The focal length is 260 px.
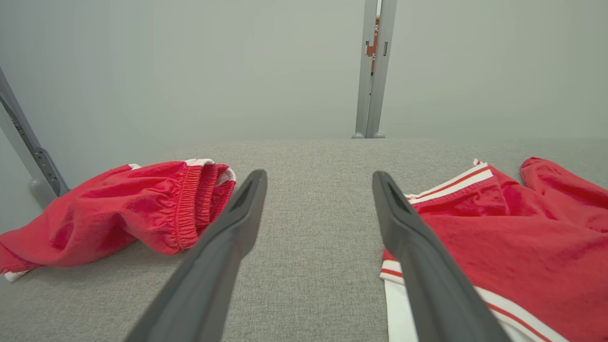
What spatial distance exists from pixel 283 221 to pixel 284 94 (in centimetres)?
51.2

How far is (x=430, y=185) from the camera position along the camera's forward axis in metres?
0.31

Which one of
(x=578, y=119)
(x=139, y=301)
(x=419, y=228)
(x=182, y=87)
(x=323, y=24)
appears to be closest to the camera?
(x=419, y=228)

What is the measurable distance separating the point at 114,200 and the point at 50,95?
759 millimetres

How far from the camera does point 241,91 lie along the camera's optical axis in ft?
2.30

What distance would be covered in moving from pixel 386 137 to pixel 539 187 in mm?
515

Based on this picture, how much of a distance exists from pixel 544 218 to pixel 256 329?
0.26 metres

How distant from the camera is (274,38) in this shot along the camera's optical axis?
635 mm

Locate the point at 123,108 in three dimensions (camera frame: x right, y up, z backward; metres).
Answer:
(-0.505, 0.174, -0.714)

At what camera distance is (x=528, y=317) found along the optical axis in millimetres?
166

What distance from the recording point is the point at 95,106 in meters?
0.71

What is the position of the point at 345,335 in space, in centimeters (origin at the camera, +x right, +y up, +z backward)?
(3.0, -11.8, -18.1)

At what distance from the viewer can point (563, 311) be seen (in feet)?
0.53

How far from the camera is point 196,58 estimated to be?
0.65m

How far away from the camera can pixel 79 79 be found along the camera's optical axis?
2.191 ft

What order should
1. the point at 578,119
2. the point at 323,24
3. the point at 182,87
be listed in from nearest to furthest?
the point at 323,24
the point at 182,87
the point at 578,119

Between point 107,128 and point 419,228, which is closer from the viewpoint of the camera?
point 419,228

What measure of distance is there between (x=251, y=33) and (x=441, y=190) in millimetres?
587

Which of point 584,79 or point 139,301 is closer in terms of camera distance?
point 139,301

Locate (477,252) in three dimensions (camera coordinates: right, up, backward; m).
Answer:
(0.138, -0.065, -0.197)

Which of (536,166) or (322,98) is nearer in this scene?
(536,166)

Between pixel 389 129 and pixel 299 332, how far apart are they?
69.1 cm

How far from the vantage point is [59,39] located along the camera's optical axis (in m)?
0.61
